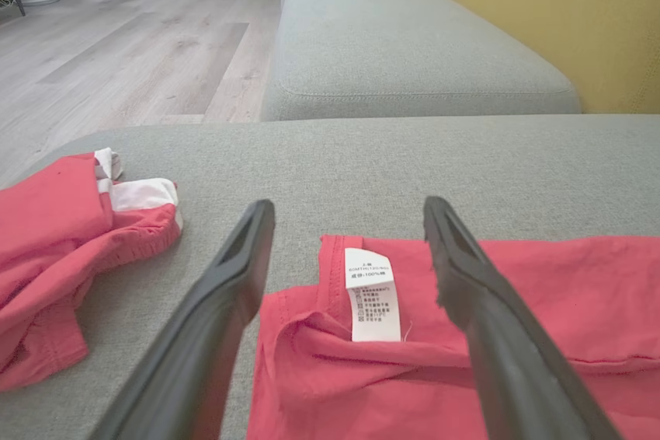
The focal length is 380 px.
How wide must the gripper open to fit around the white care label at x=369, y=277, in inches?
1.0 inches
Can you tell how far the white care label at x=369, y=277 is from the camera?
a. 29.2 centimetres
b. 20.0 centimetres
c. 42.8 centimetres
b. 20.0 centimetres
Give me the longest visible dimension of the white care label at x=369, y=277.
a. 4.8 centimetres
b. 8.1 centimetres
a. 4.8 centimetres
